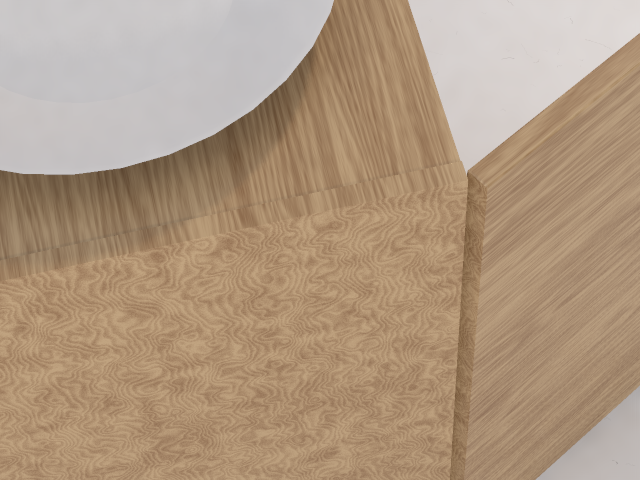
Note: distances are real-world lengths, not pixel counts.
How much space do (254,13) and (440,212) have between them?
0.469 ft

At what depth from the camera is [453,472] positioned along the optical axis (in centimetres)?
108.6

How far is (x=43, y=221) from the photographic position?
0.76 metres

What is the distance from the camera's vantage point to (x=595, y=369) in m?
1.13

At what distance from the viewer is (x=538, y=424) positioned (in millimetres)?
1119

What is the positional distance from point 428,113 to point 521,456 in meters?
0.44

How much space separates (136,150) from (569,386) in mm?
469

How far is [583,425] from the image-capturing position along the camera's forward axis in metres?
1.22

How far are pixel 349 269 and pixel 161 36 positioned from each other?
0.509ft

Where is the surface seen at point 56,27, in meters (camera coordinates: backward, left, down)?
(-0.816, 0.138, -0.111)

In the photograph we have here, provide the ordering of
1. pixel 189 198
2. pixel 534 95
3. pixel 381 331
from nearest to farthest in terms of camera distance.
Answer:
pixel 189 198, pixel 381 331, pixel 534 95

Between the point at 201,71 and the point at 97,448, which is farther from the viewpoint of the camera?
the point at 97,448

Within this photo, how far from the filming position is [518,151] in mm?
767

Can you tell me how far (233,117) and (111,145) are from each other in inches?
2.40

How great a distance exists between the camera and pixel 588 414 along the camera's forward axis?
1204 mm

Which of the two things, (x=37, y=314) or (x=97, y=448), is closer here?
(x=37, y=314)

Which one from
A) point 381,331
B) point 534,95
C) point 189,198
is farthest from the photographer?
point 534,95

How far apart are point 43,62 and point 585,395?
53.2 centimetres

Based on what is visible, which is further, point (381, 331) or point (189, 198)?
point (381, 331)

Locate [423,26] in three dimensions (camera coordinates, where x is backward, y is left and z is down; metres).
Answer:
(-1.462, -0.097, -0.200)

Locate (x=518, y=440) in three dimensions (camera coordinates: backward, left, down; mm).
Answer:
(-1110, -141, 142)

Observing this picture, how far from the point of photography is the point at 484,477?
1.11 m

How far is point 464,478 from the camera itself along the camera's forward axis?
3.530ft
